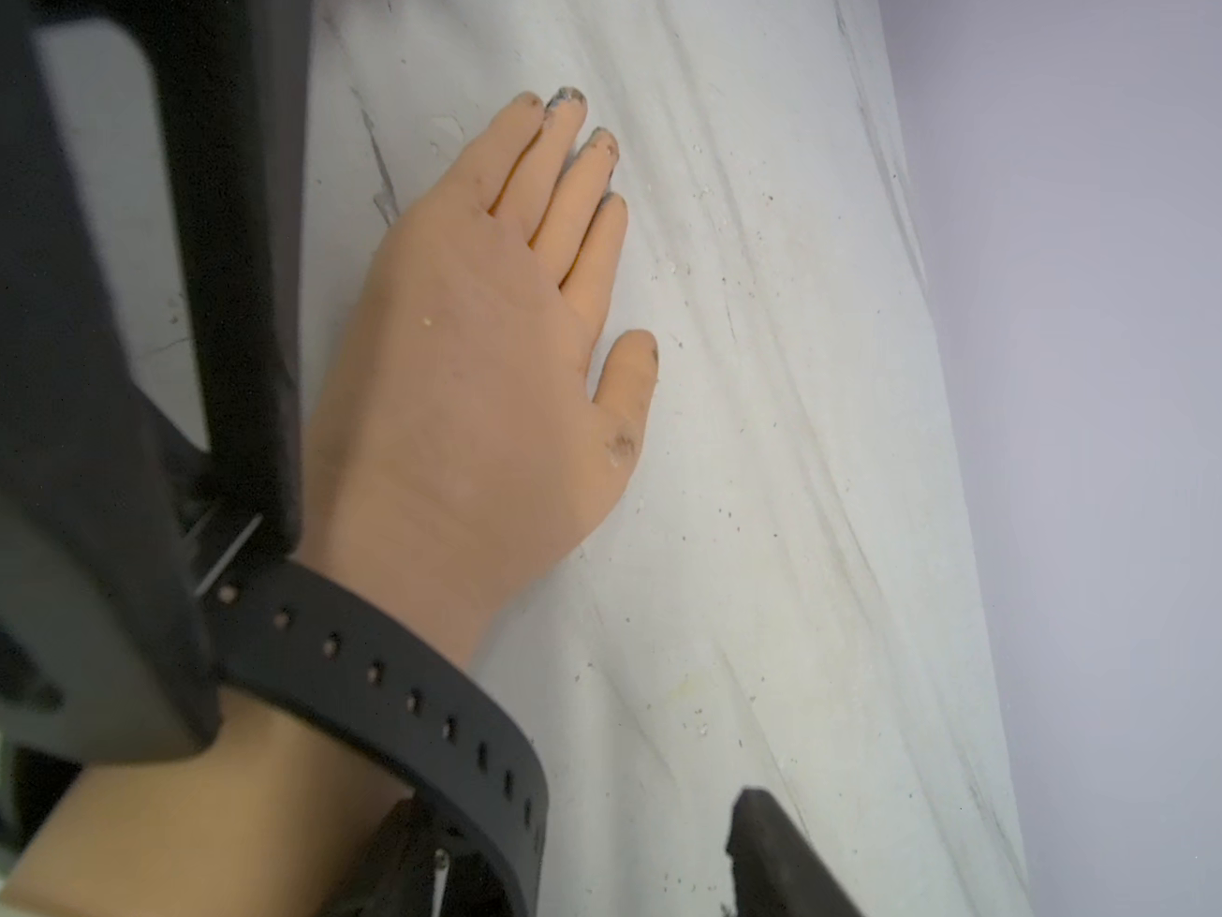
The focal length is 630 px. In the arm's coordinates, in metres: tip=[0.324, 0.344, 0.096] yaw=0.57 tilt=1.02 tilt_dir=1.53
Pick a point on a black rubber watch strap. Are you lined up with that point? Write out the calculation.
Black rubber watch strap: at (306, 643)
Spot straight below the gripper: (551, 821)
Offset right in the picture: about -0.043 m
Offset up in the picture: about 0.023 m
Picture right, in the arm's axes = (cos(yaw), sin(yaw)) = (cos(0.57), sin(0.57)) = (0.842, 0.540)
Picture up, in the arm's axes = (-sin(yaw), cos(yaw)) = (-0.540, 0.842)
Move = offset right * picture right + offset up * picture up = -0.043 * (0.842, 0.540) + 0.023 * (-0.540, 0.842) = (-0.049, -0.004) m
Target = tip + move = (0.324, 0.344) + (-0.049, -0.004) = (0.275, 0.340) m
Length of the move = sqrt((-0.049)^2 + (-0.004)^2) = 0.049 m
Lined up (within 0.02 m)? 0.049 >= 0.02, so no
